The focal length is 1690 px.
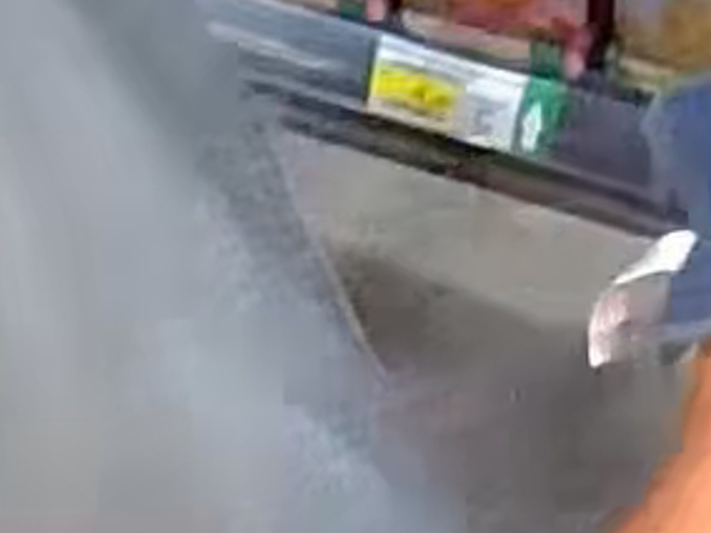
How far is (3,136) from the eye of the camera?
1.252 feet

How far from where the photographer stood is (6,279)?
377 millimetres

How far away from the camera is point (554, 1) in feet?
2.603

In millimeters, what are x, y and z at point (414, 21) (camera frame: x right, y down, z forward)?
(29, -123, 848)

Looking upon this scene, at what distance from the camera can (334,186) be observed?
2.987ft

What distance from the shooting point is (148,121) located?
1.312 ft

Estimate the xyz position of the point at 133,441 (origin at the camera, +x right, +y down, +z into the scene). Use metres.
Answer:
(-0.047, 0.038, 0.386)

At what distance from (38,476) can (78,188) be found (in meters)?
0.062

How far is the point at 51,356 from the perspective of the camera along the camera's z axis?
0.378m

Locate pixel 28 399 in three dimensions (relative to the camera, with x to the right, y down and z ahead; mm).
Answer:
(-67, 27, 376)

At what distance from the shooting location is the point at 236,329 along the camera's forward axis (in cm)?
39.8

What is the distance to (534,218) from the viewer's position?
2.916 ft

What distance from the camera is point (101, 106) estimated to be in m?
0.394

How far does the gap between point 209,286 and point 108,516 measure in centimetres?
5.4

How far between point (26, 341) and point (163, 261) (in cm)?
3.5

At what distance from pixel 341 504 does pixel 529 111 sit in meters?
0.467
